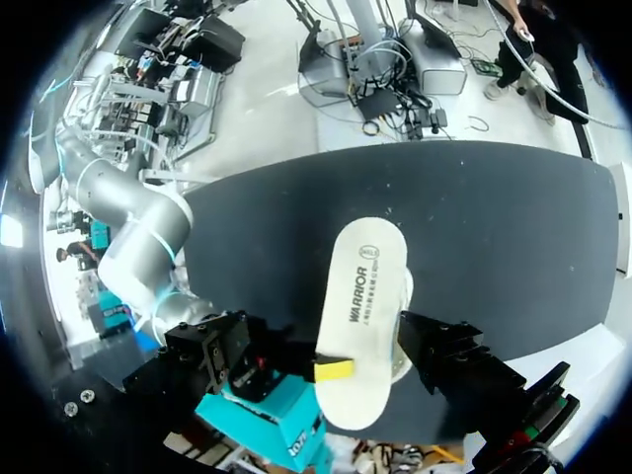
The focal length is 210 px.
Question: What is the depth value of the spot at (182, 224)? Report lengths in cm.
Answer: Depth: 24.8 centimeters.

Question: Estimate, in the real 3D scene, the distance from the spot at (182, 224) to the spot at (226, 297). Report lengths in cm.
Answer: I get 26.3 centimeters.

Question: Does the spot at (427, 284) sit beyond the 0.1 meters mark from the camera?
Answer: yep

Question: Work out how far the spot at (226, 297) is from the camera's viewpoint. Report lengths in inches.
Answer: The spot at (226, 297) sits about 17.9 inches away.

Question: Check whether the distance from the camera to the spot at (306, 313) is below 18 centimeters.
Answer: nope

